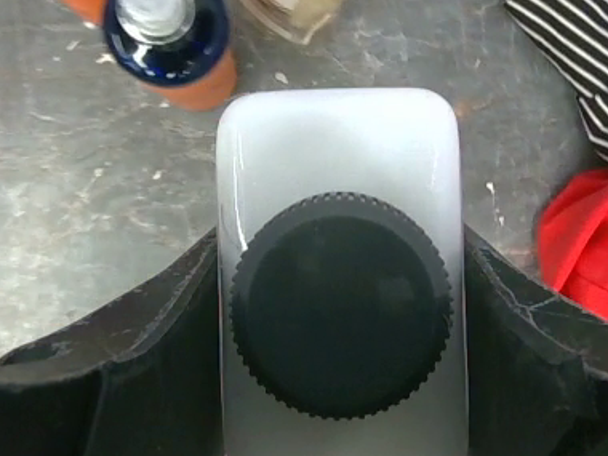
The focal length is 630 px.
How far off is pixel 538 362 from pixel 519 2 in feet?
1.220

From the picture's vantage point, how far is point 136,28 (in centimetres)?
24.0

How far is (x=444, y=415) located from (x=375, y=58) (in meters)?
0.325

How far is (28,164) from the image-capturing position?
403 mm

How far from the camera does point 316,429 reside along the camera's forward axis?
4.86 inches

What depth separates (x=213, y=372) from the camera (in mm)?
120

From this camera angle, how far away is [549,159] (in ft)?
1.391

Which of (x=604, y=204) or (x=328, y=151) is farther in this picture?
(x=604, y=204)

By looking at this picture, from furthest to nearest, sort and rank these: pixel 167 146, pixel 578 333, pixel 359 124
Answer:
pixel 167 146
pixel 359 124
pixel 578 333

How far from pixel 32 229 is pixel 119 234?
53 mm

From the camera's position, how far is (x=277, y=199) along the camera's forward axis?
0.121 metres

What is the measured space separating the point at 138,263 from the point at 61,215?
5.6 cm

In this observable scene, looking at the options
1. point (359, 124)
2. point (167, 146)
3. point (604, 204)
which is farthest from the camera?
point (167, 146)

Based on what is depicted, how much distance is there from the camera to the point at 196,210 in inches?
16.22

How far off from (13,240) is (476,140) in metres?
0.308

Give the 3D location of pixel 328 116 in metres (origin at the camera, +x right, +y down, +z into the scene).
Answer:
(0.005, -0.022, 0.120)

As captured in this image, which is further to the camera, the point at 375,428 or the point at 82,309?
the point at 82,309

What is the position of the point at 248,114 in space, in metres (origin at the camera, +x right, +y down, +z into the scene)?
(-0.011, -0.022, 0.121)

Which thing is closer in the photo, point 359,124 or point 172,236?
point 359,124

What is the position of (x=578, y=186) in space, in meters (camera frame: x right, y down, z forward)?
(0.186, -0.028, 0.409)

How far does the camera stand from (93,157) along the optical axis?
40.5 centimetres

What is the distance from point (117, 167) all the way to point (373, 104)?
31.6cm

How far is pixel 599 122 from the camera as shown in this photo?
400mm
